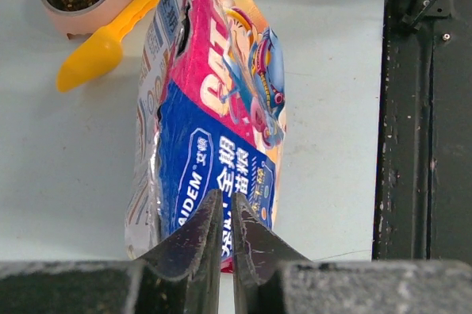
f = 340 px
**Question:** Report fingertip-to-yellow scoop at (96, 57) range.
a. 2.001 metres
b. 0.718 metres
c. 0.430 metres
d. 1.199 metres
**Answer:** c

